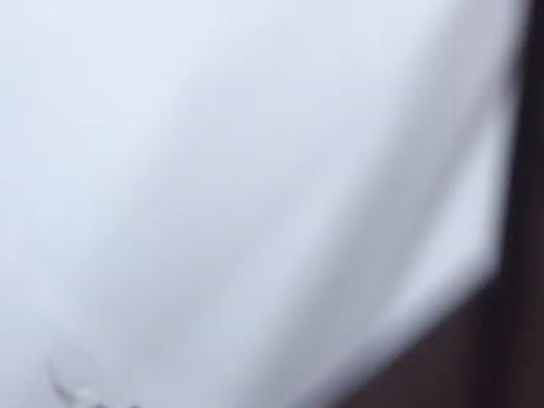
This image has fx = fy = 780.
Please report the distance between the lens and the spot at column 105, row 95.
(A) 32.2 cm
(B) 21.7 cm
(A) 32.2 cm
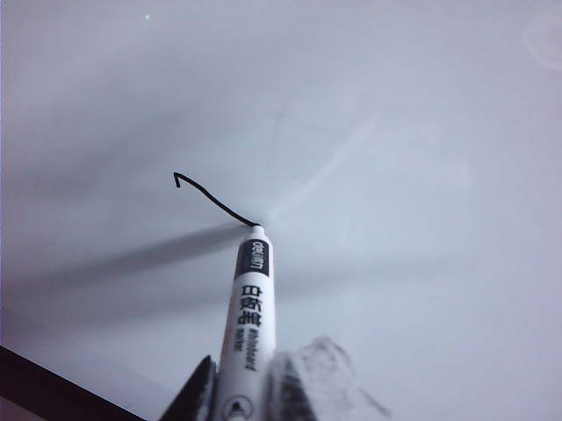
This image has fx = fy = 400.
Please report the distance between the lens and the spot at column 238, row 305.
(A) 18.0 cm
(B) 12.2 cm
(B) 12.2 cm
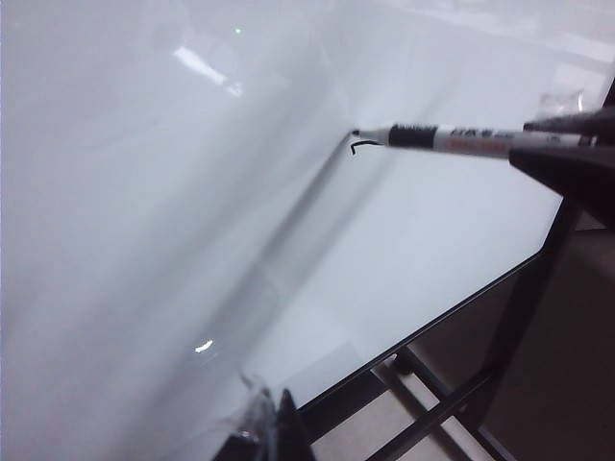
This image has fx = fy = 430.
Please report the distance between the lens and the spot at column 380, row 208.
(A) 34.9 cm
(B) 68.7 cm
(A) 34.9 cm
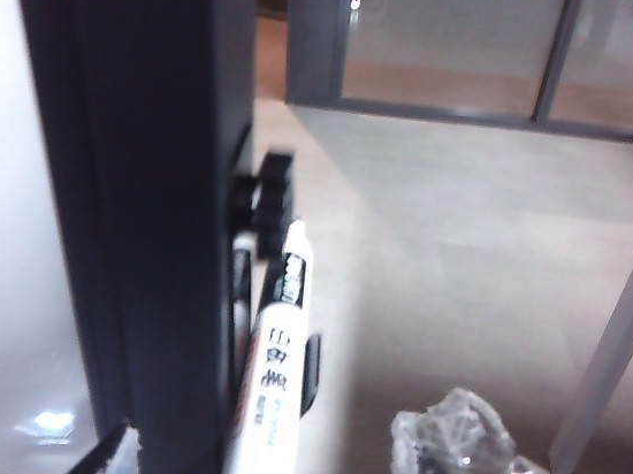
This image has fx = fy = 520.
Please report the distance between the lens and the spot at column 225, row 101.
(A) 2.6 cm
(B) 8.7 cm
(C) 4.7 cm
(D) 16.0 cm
(B) 8.7 cm
